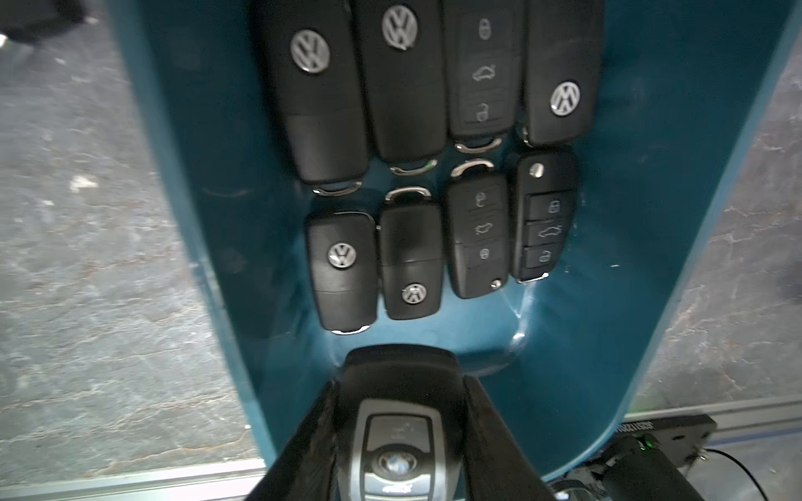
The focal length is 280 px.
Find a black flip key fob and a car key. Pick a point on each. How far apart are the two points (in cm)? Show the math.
Black flip key fob: pixel (410, 223), depth ~ 12.9 cm
Car key: pixel (341, 234), depth ~ 12.5 cm
Offset across the image ~ 3.2 cm
Depth offset = 12.9 - 12.5 = 0.4 cm
Straight-line distance = sqrt(offset across the image**2 + depth offset**2) = sqrt(3.2**2 + 0.4**2) = 3.2 cm
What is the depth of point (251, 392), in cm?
9.2
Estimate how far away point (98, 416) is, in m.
0.168
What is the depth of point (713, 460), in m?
0.332
